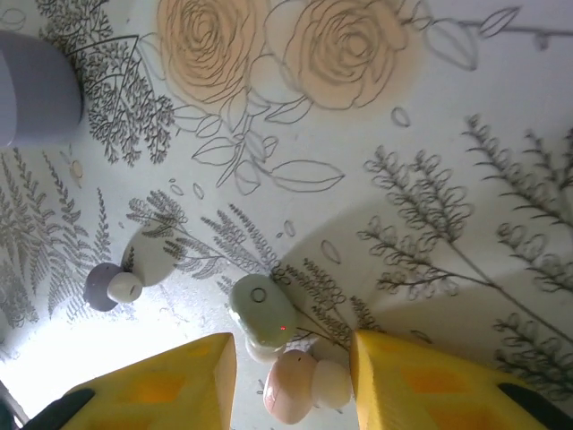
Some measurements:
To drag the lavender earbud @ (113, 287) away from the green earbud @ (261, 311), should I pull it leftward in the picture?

Yes.

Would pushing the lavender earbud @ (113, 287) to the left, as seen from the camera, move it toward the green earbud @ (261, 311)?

No.

